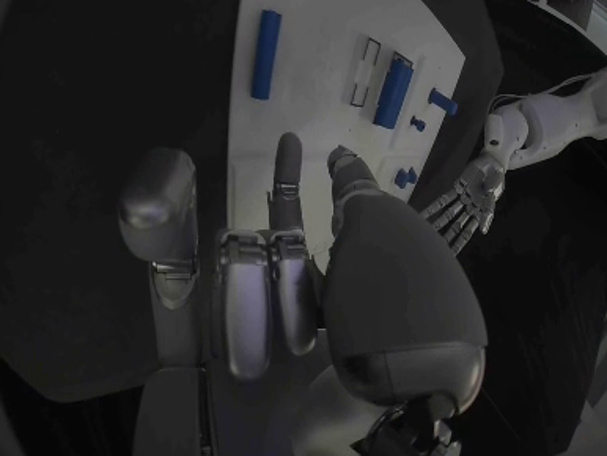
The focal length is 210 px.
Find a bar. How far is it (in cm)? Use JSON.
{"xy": [268, 51], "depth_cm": 12.6}
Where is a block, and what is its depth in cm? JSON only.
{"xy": [393, 90], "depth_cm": 20.0}
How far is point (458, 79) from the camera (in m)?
0.33
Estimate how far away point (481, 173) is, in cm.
36.0
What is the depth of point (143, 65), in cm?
9.7
